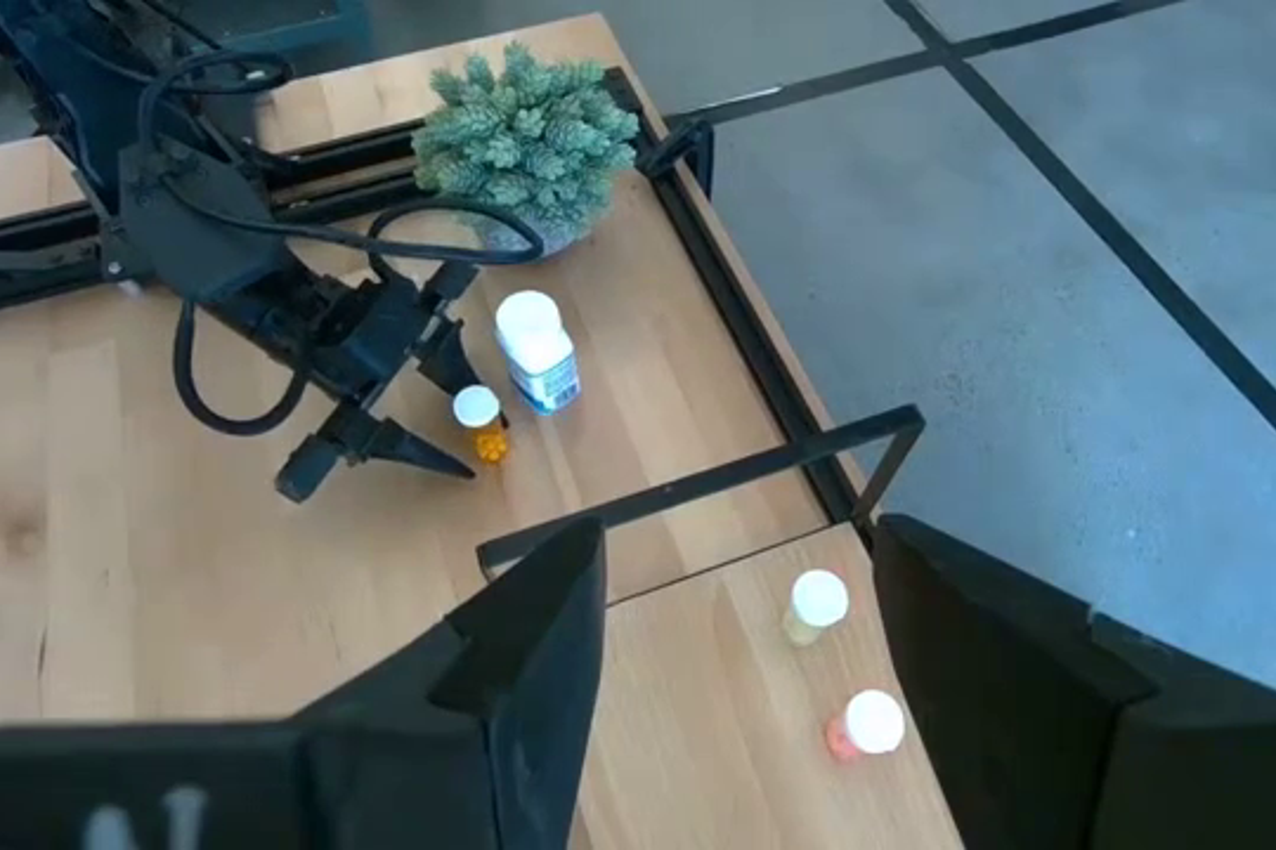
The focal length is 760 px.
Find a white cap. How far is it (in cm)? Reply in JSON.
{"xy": [873, 716], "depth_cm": 34.4}
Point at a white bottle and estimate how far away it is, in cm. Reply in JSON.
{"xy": [530, 331], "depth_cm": 48.0}
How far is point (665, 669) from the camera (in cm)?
40.6
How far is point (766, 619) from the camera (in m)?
0.42
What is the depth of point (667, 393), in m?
0.55
